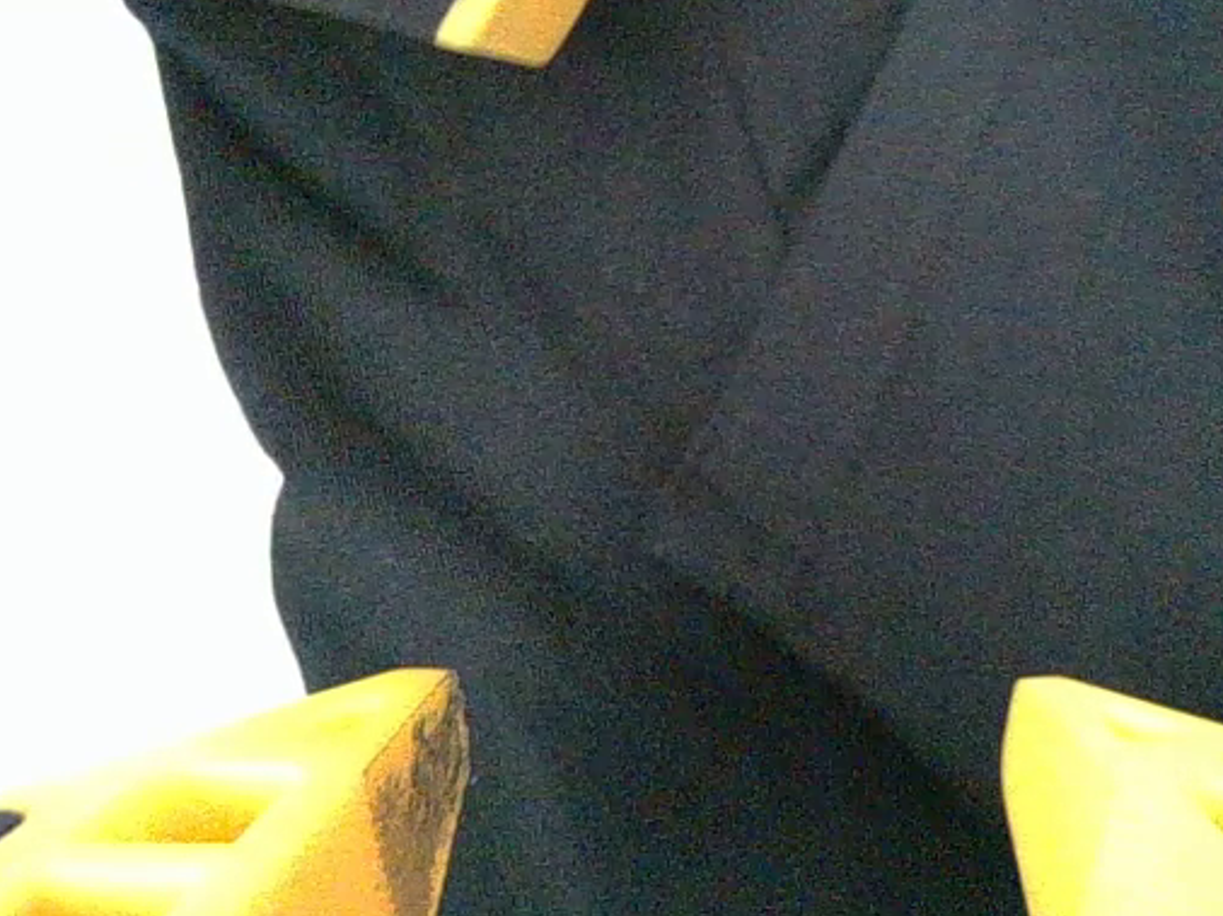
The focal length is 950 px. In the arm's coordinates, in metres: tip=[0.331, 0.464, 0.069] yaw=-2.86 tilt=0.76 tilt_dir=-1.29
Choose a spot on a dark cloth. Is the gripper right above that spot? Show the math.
Dark cloth: pixel (965, 288)
Where the gripper would land: (734, 701)
Offset right in the image ≈ 0.038 m
Offset up in the image ≈ 0.063 m
Image right, in the arm's axes = (cos(yaw), sin(yaw)) = (cos(-2.86), sin(-2.86)) = (-0.961, -0.278)
Image up, in the arm's axes = (-sin(yaw), cos(yaw)) = (0.278, -0.961)
Move = offset right × image right + offset up × image up = 0.038 × (-0.961, -0.278) + 0.063 × (0.278, -0.961) = (-0.019, -0.071) m
Goal = tip + move = (0.331, 0.464) + (-0.019, -0.071) = (0.312, 0.393) m
Distance to move = √((-0.019)² + (-0.071)²) = 0.073 m
Lined up (within 0.02 m)? 0.073 ≥ 0.02, so no
